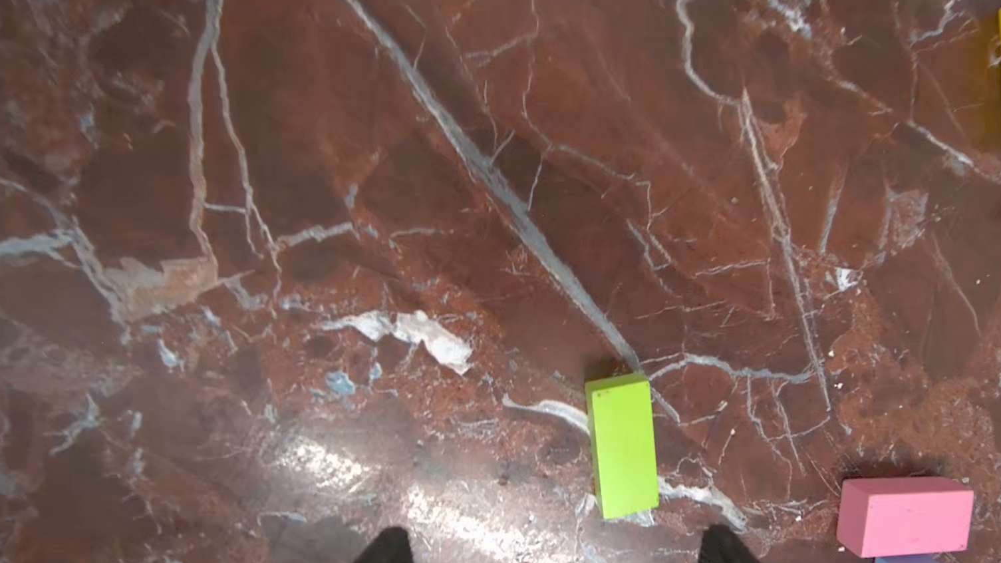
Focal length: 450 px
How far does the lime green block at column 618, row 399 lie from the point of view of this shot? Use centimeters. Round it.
18 centimeters.

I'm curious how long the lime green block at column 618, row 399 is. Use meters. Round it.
0.05 meters.

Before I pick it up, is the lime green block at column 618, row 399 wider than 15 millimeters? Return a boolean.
True

